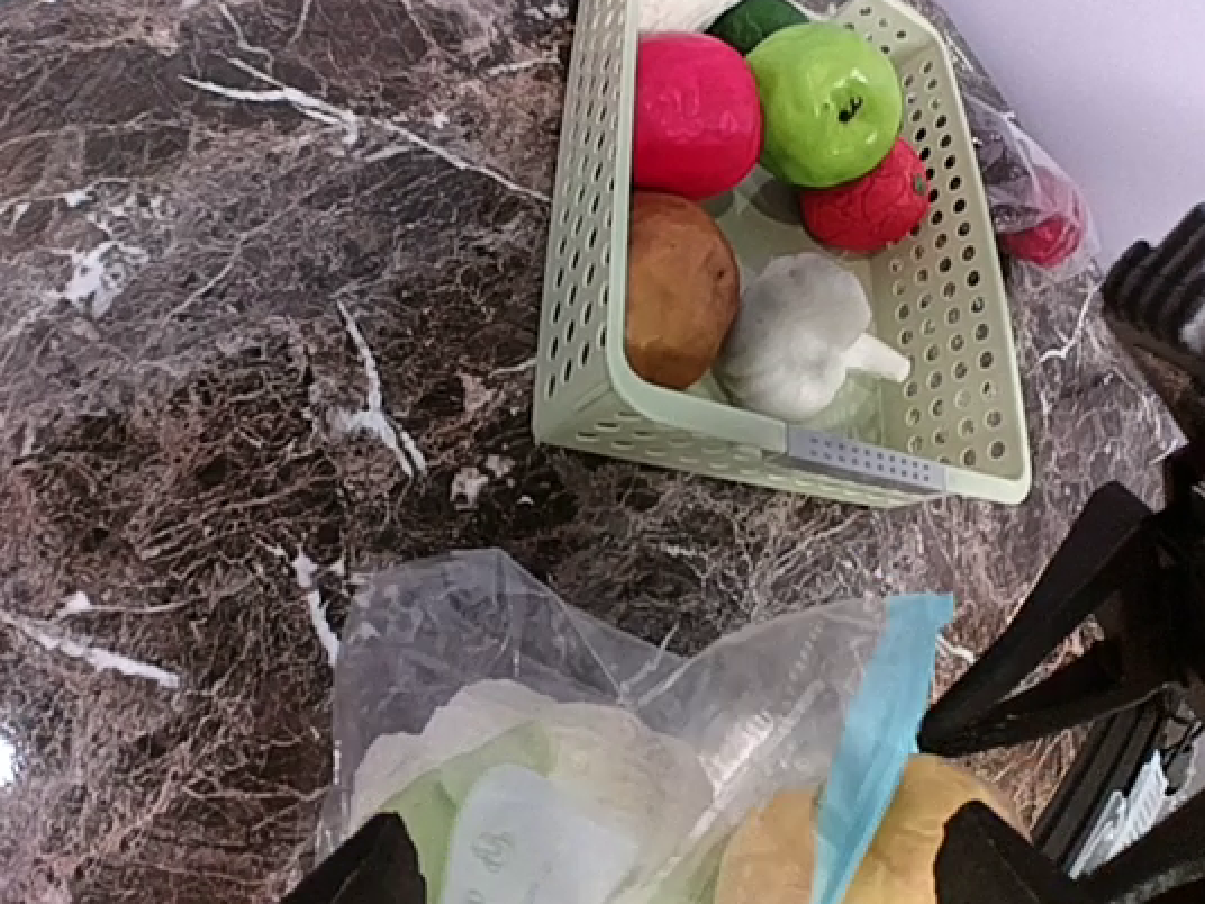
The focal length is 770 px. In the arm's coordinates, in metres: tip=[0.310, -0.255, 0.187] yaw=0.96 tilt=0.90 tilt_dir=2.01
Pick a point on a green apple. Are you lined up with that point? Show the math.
Green apple: pixel (830, 93)
Where the gripper would land if lowered vertically: (401, 756)
Offset right in the image ≈ 0.129 m
Offset up in the image ≈ 0.259 m
Image right, in the arm's axes = (cos(yaw), sin(yaw)) = (cos(0.96), sin(0.96)) = (0.574, 0.819)
Image up, in the arm's axes = (-sin(yaw), cos(yaw)) = (-0.819, 0.574)
Move = offset right × image right + offset up × image up = 0.129 × (0.574, 0.819) + 0.259 × (-0.819, 0.574) = (-0.138, 0.254) m
Target = tip + move = (0.310, -0.255) + (-0.138, 0.254) = (0.172, -0.001) m
Length of the move = √((-0.138)² + 0.254²) = 0.289 m
Lined up (within 0.02 m)? 0.289 ≥ 0.02, so no
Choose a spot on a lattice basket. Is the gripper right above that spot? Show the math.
Lattice basket: pixel (936, 432)
Where the gripper would land if lowered vertically: (401, 756)
Offset right in the image ≈ 0.234 m
Offset up in the image ≈ 0.142 m
Image right, in the arm's axes = (cos(yaw), sin(yaw)) = (cos(0.96), sin(0.96)) = (0.574, 0.819)
Image up, in the arm's axes = (-sin(yaw), cos(yaw)) = (-0.819, 0.574)
Move = offset right × image right + offset up × image up = 0.234 × (0.574, 0.819) + 0.142 × (-0.819, 0.574) = (0.018, 0.273) m
Target = tip + move = (0.310, -0.255) + (0.018, 0.273) = (0.328, 0.018) m
Length of the move = √(0.018² + 0.273²) = 0.274 m
Lined up (within 0.02 m)? 0.274 ≥ 0.02, so no
